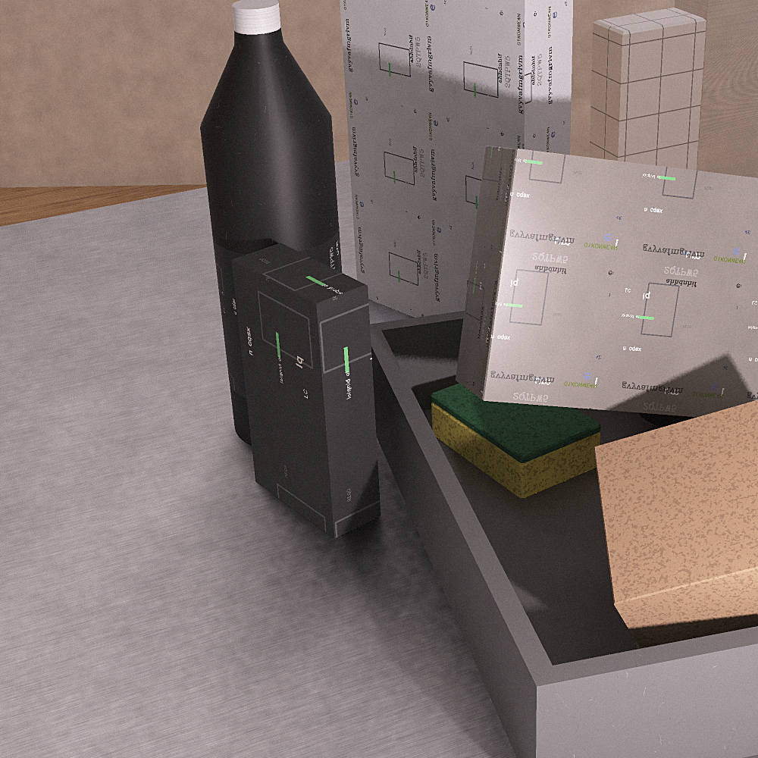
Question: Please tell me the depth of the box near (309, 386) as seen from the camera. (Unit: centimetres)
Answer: Close to 85.0 centimetres.

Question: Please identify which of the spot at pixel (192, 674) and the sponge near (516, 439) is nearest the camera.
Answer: Looks like the spot at pixel (192, 674).

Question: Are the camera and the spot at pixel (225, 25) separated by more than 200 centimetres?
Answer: Yep.

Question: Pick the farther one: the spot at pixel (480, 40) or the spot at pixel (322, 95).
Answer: The spot at pixel (322, 95).

